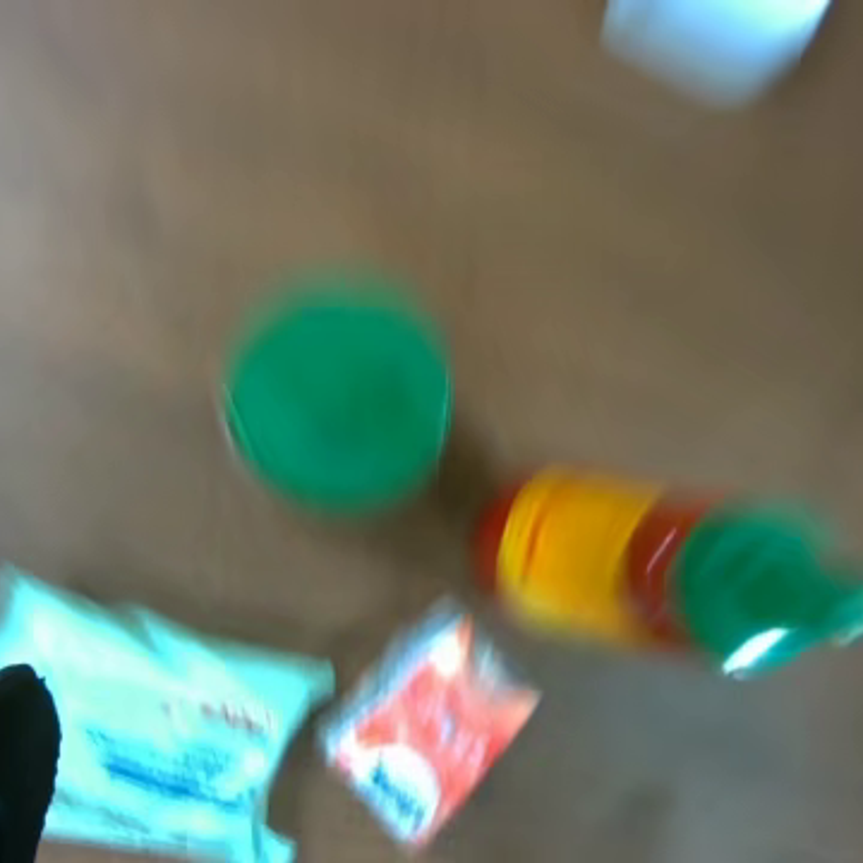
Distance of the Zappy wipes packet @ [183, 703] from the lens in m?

0.262

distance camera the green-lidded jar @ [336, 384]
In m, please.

0.231

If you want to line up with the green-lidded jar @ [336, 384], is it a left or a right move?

left

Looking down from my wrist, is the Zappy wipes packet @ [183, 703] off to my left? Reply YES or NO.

YES.

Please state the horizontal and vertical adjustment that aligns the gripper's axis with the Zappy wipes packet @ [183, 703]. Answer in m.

left by 0.105, down by 0.125

